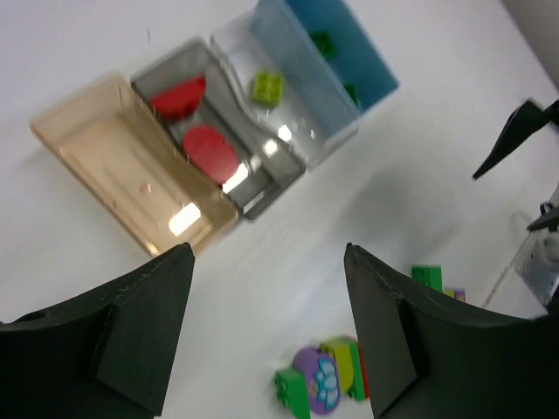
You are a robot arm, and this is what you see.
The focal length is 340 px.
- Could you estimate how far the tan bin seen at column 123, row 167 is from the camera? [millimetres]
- approx. 335 millimetres
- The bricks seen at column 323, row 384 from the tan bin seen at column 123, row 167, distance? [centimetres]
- approx. 29.9 centimetres
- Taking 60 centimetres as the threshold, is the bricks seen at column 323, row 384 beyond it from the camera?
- no
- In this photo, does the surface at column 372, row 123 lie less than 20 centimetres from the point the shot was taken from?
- no
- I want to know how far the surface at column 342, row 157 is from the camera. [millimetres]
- approx. 431 millimetres
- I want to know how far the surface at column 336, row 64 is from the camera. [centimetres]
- approx. 43.4 centimetres
